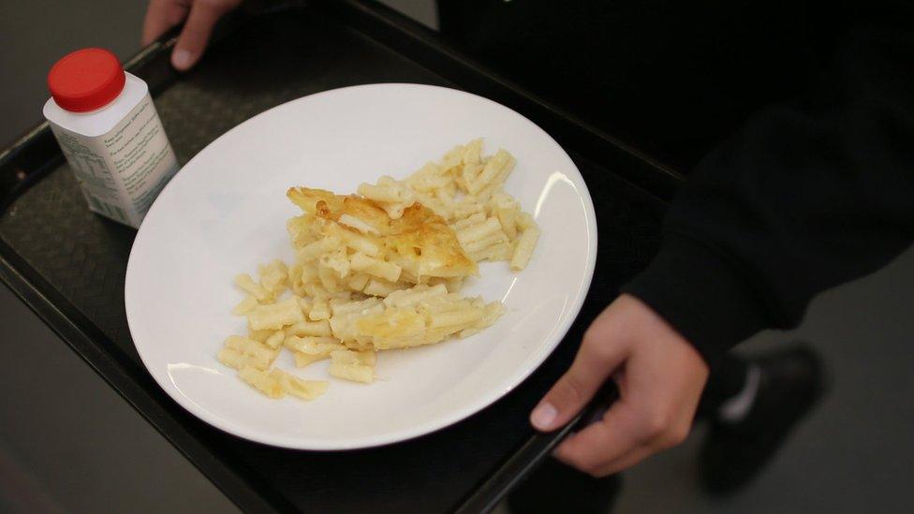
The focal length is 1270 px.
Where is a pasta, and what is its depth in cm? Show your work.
Pixel: (380, 271)
Edges: (226, 364), (507, 193)
Span in the image = √((507 - 226)² + (364 - 193)²) = 329 px
Actual span ≈ 17.3 cm
Depth = focal length × actual span / span in the image = 1270 × 17.3 / 329 = 66.8 cm
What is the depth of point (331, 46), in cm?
82.3
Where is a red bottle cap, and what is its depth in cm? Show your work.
Pixel: (86, 80)
Edges: (48, 88), (123, 69)
Span in the image = √((123 - 48)² + (88 - 69)²) = 77 px
Actual span ≈ 4.1 cm
Depth = focal length × actual span / span in the image = 1270 × 4.1 / 77 = 67.6 cm
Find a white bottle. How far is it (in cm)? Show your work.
Pixel: (110, 134)
Edges: (74, 51), (141, 220)
Span in the image = √((141 - 74)² + (220 - 51)²) = 182 px
Actual span ≈ 9.7 cm
Depth = focal length × actual span / span in the image = 1270 × 9.7 / 182 = 67.7 cm
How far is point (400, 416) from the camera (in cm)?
61.4
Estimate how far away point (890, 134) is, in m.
0.61
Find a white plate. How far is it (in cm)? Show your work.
Pixel: (252, 230)
Edges: (125, 298), (593, 223)
Span in the image = √((593 - 125)² + (298 - 223)²) = 474 px
Actual span ≈ 25.5 cm
Depth = focal length × actual span / span in the image = 1270 × 25.5 / 474 = 68.3 cm
